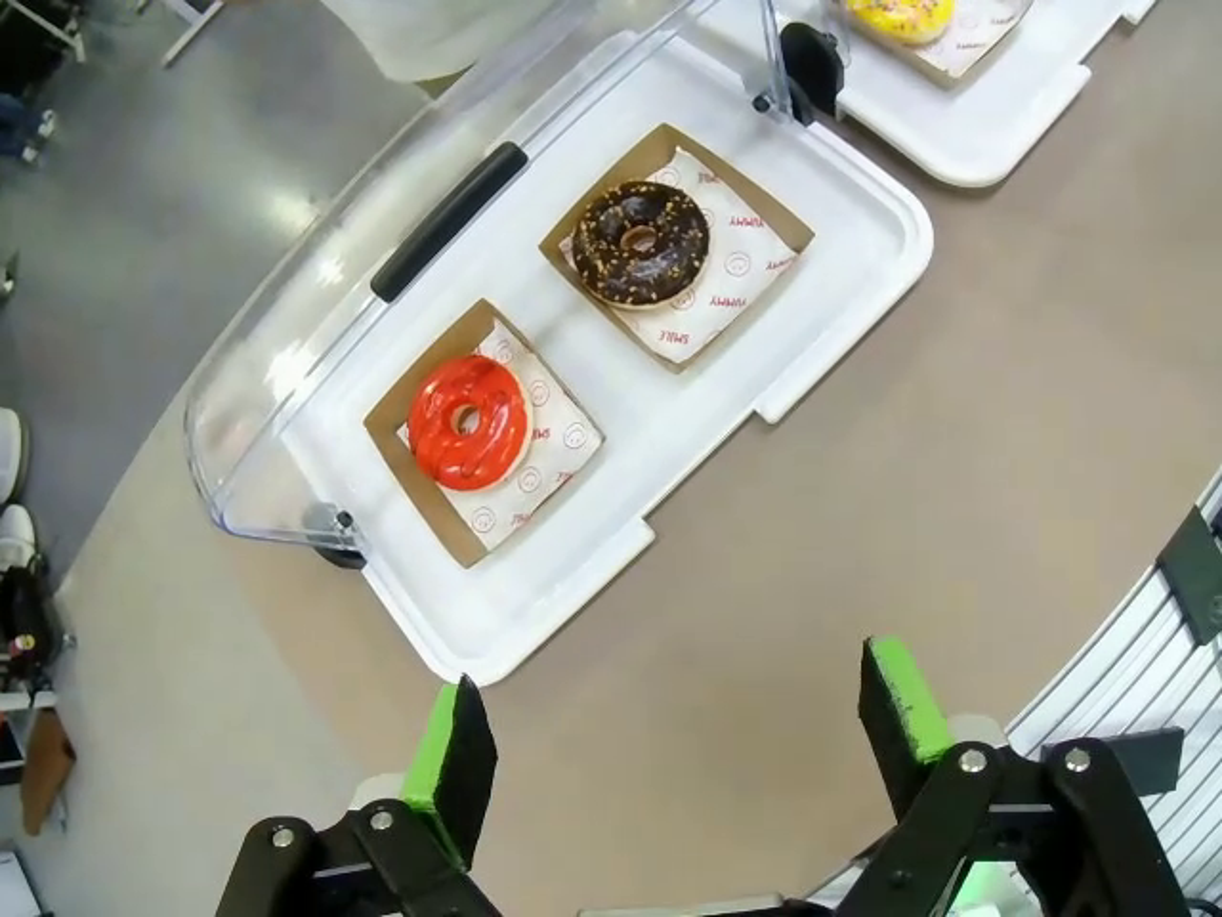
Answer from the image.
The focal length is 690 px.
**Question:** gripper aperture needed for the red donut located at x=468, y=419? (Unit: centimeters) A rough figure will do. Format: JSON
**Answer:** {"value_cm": 9}

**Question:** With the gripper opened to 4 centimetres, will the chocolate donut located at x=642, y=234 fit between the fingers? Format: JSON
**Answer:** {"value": false}

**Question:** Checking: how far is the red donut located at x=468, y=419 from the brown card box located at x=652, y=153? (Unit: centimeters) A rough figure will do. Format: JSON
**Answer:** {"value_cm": 23}

